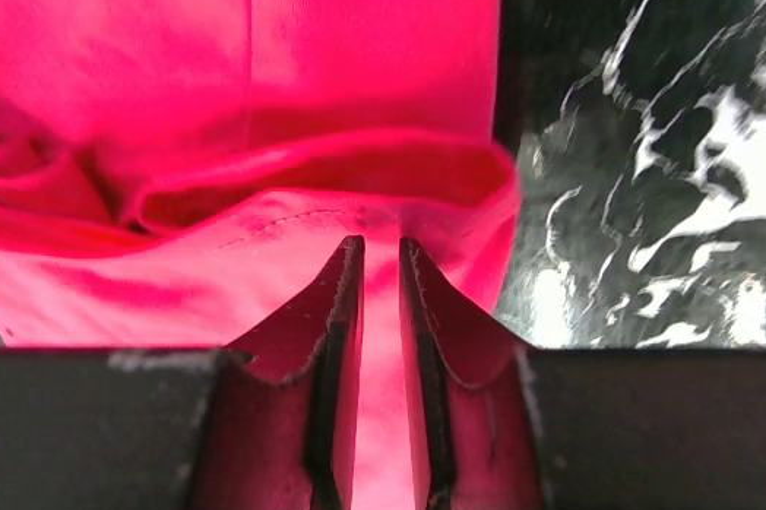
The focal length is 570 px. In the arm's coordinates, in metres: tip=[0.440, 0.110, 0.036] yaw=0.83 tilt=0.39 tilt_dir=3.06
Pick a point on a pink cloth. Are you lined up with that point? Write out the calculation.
Pink cloth: at (206, 35)
Where the gripper would land: (381, 242)
Error right in the image ≈ -0.048 m
Error up in the image ≈ 0.050 m
Image right, in the arm's axes = (cos(yaw), sin(yaw)) = (cos(0.83), sin(0.83)) = (0.675, 0.738)
Image up, in the arm's axes = (-sin(yaw), cos(yaw)) = (-0.738, 0.675)
Move = error right * image right + error up * image up = -0.048 * (0.675, 0.738) + 0.050 * (-0.738, 0.675) = (-0.069, -0.002) m
Target = tip + move = (0.440, 0.110) + (-0.069, -0.002) = (0.371, 0.108) m
Length of the move = sqrt((-0.069)^2 + (-0.002)^2) = 0.069 m
Lined up (within 0.02 m)? 0.069 >= 0.02, so no
